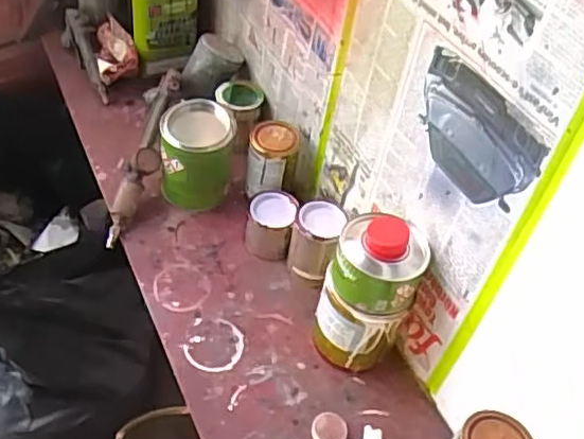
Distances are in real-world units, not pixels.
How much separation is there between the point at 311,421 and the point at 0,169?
837 mm

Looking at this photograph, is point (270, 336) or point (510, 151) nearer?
point (510, 151)

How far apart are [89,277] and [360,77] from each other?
2.289 feet

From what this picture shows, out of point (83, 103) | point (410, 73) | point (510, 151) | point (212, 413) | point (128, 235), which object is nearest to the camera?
point (510, 151)

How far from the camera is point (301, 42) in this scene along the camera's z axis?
0.90 m

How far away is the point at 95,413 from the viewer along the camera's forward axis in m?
1.21

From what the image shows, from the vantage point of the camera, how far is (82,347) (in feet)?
3.87

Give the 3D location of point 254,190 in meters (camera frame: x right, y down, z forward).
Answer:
(-0.055, -0.043, 0.971)

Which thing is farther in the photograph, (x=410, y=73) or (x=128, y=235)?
(x=128, y=235)

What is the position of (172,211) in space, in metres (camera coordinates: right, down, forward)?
(-0.182, -0.012, 0.994)

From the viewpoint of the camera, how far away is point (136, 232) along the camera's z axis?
0.95 meters

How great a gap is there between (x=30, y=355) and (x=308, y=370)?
1.690ft

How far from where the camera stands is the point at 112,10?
1.18m

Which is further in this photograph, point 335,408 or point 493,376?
point 493,376

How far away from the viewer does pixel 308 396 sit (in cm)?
83.5

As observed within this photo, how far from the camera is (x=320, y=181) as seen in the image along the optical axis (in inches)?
37.80

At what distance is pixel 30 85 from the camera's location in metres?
1.19

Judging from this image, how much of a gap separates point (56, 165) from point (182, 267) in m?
0.47

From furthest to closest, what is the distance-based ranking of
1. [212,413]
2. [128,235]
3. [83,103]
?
[83,103] → [128,235] → [212,413]

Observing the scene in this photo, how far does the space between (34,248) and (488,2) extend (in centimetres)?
102.8

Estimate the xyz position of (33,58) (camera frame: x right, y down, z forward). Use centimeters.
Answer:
(-48.9, -30.4, 120.4)

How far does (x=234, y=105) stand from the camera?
1022mm

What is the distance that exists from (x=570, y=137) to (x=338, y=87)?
350 mm
